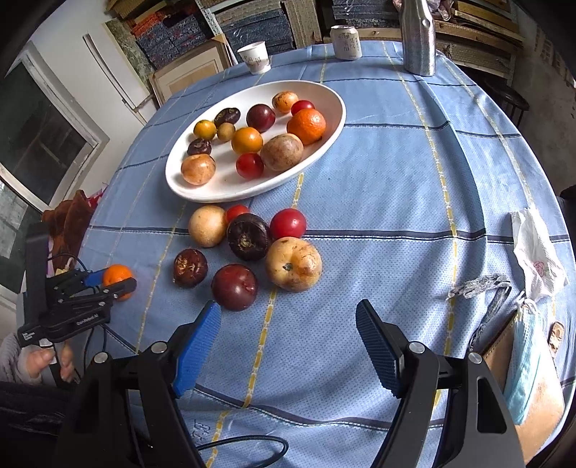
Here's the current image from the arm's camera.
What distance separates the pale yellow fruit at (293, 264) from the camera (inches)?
6.4 inches.

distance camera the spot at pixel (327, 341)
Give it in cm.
15.9 centimetres.

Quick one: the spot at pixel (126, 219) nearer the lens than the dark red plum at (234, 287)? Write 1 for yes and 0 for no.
0

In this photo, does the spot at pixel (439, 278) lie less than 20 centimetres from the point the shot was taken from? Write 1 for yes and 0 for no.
1

